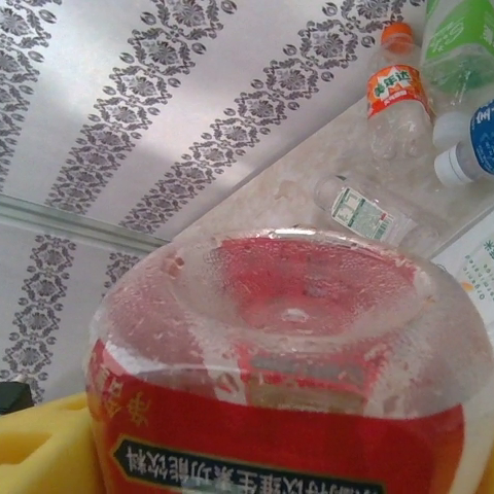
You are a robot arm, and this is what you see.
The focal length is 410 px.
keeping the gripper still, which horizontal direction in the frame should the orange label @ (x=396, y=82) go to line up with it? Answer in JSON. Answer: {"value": "left"}
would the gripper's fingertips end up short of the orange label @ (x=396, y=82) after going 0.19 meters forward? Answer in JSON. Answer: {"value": true}
